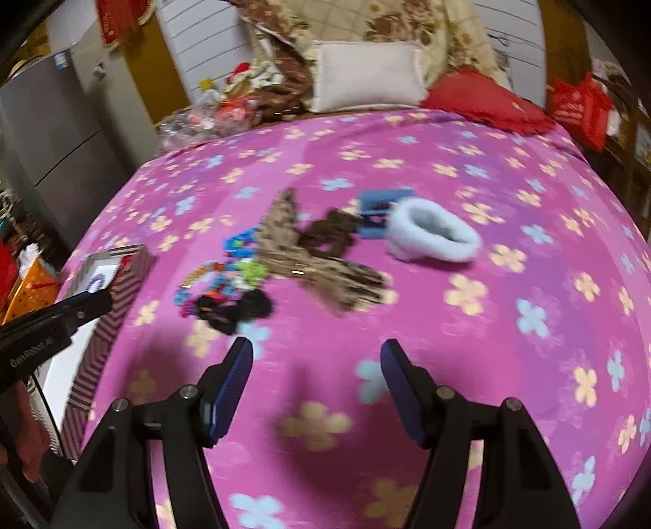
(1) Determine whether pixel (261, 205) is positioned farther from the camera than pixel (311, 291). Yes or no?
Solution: Yes
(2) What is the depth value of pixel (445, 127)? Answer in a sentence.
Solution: Pixel (445, 127) appears at a camera distance of 41.4 centimeters.
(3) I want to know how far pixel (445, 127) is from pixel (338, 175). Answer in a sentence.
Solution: Pixel (445, 127) and pixel (338, 175) sit about 31.4 centimeters from each other.
